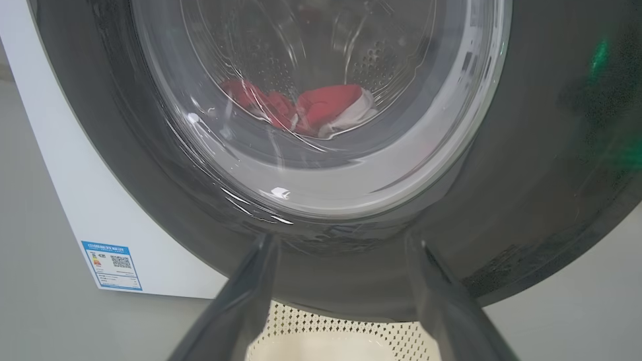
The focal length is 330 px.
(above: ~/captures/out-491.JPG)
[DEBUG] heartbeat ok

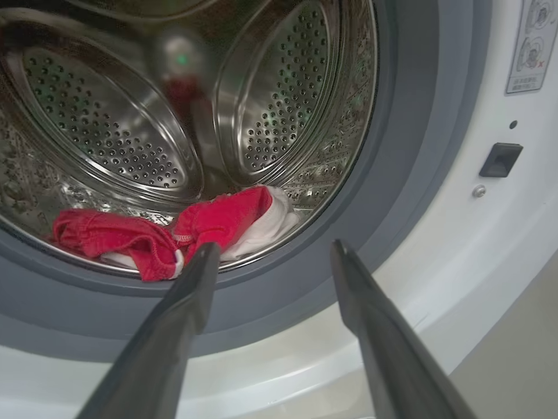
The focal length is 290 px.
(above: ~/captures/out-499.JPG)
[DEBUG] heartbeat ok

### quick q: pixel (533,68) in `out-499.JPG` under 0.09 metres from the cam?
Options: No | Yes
No

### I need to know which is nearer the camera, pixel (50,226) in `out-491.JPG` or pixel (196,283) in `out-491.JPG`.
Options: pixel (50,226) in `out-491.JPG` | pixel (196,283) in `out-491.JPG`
pixel (196,283) in `out-491.JPG`

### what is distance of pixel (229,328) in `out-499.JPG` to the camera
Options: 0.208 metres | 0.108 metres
0.208 metres

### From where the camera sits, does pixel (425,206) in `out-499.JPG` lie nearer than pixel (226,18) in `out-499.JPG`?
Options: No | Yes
Yes

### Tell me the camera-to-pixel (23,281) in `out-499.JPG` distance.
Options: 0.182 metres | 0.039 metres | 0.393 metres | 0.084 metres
0.182 metres

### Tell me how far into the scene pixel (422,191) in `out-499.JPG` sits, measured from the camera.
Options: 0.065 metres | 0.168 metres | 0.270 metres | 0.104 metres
0.168 metres

